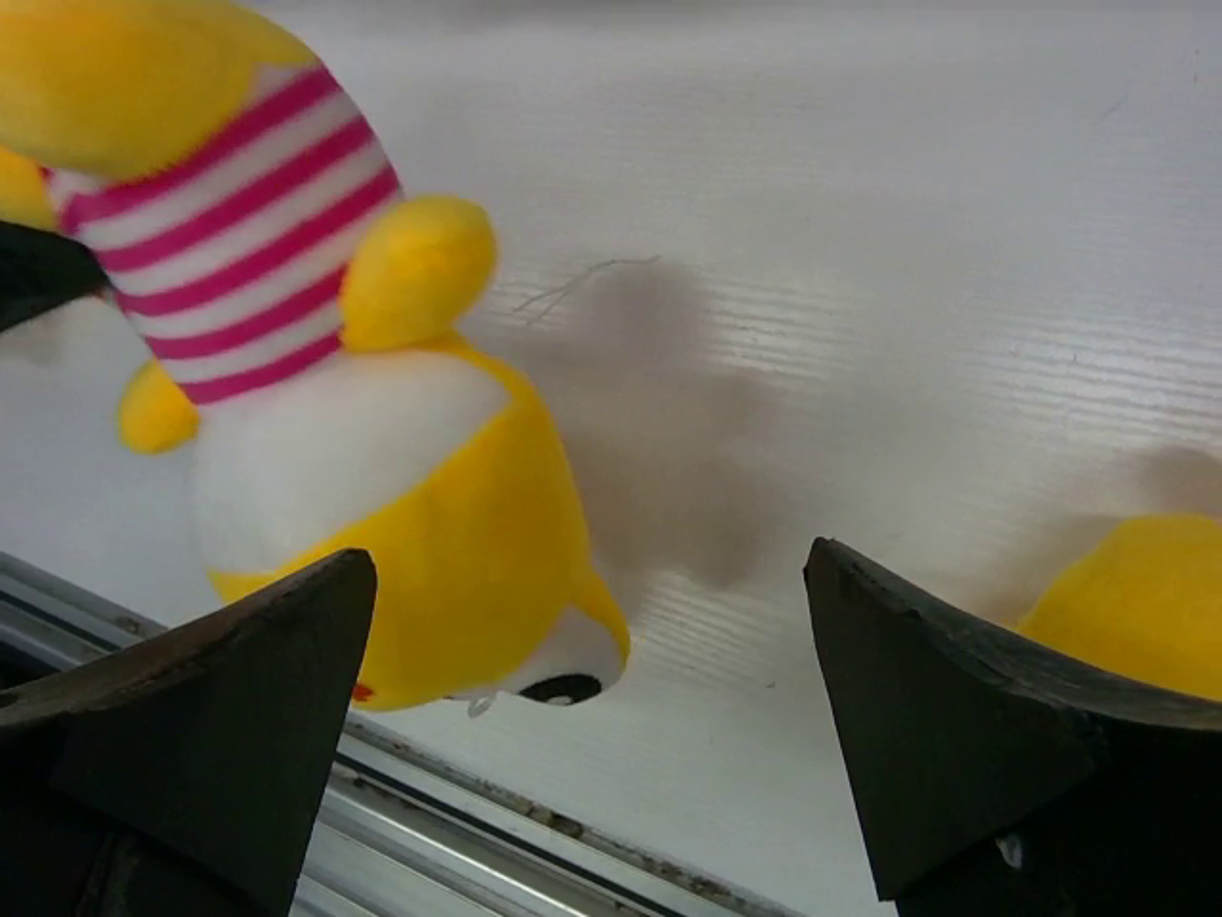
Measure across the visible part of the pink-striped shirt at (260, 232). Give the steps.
Physical size ≈ 6.8 cm
Endpoints: (117, 299), (392, 171)
Apparent size = √((392 - 117)² + (299 - 171)²) = 303 px
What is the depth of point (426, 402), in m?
0.166
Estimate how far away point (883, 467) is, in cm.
26.0
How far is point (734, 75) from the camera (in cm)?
27.9
